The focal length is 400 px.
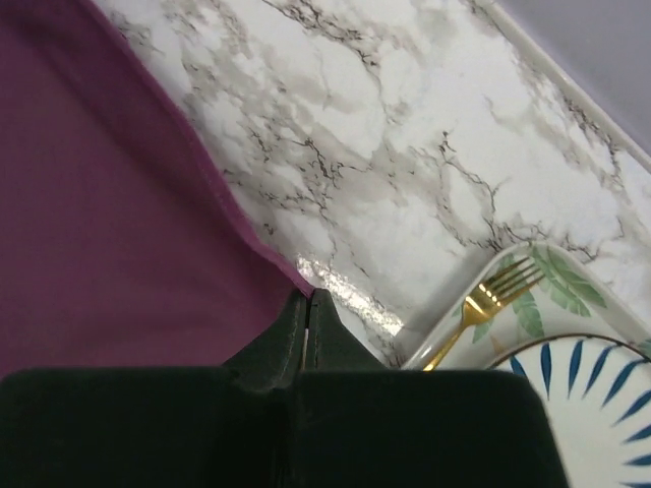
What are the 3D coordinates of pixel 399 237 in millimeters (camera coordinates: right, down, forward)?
(47, -6, 267)

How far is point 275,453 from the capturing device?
0.06 meters

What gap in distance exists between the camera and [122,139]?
22.7 cm

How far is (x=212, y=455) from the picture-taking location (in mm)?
36

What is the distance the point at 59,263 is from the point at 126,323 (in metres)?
0.05

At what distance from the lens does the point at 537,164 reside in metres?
0.28

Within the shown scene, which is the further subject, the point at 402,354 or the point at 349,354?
the point at 402,354

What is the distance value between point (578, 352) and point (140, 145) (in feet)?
1.03

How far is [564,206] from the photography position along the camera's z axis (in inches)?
11.21

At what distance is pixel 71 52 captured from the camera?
0.22 metres

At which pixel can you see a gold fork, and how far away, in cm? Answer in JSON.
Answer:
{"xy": [478, 305], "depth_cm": 27.0}

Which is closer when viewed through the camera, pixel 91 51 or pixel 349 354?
pixel 349 354

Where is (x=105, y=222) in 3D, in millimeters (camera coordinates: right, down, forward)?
(-127, -14, 226)

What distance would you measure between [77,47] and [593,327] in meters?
0.38

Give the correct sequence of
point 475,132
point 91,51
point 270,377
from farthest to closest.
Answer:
point 475,132 → point 91,51 → point 270,377

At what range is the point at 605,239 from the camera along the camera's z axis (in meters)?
0.29

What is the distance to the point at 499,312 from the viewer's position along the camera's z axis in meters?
0.28

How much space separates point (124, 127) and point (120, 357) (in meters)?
0.13
